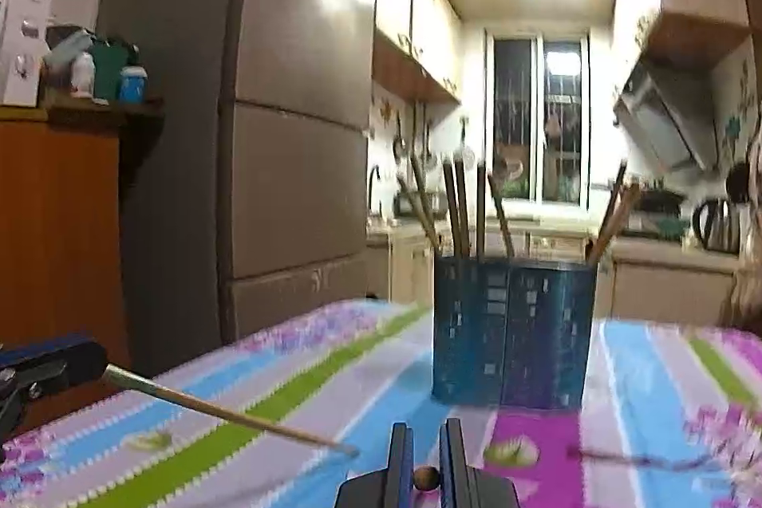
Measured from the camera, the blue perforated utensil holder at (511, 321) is 0.428 m away.
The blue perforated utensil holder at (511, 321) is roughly 0.144 m across.
